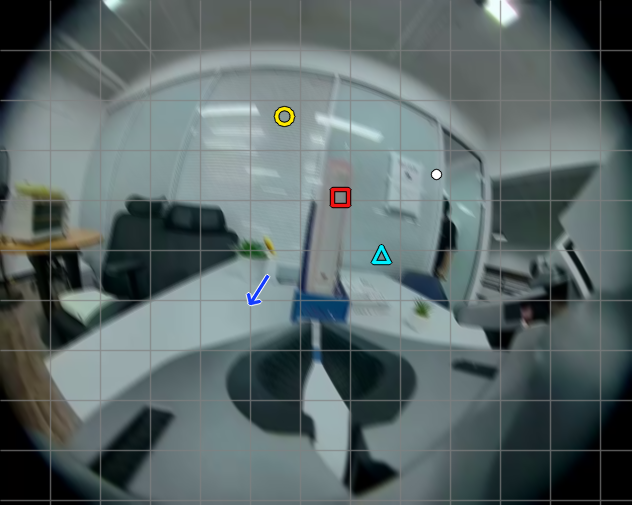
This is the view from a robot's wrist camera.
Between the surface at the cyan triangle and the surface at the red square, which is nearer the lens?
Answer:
the surface at the red square
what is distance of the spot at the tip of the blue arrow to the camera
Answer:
37.0 cm
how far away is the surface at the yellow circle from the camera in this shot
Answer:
84.7 cm
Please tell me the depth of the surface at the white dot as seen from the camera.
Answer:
103.5 cm
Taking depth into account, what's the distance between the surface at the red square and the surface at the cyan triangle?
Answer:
99.4 cm
